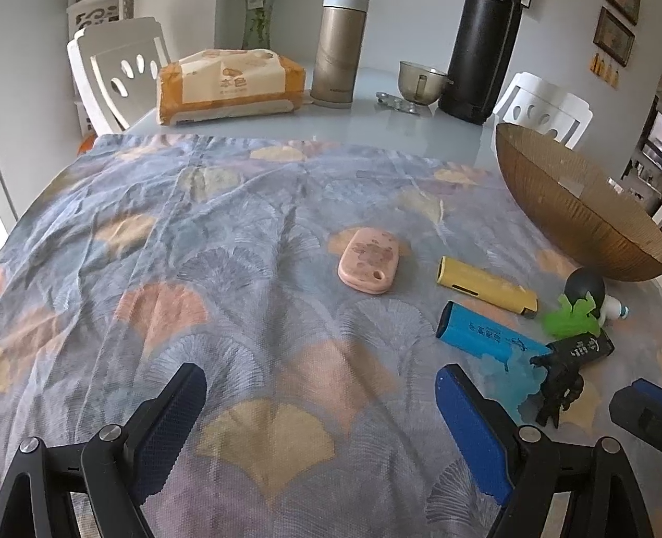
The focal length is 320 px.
distance from camera to pixel (164, 35): 591 mm
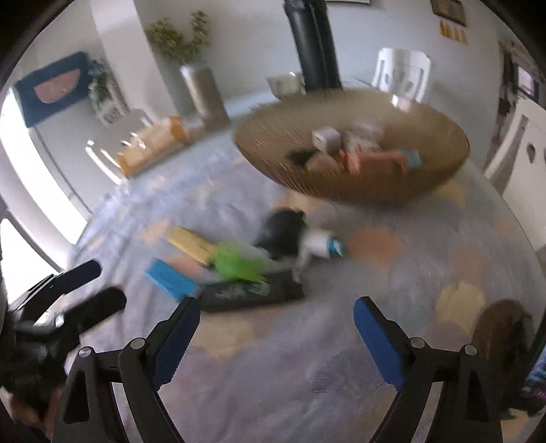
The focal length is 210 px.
distance from camera to pixel (283, 410): 104 mm
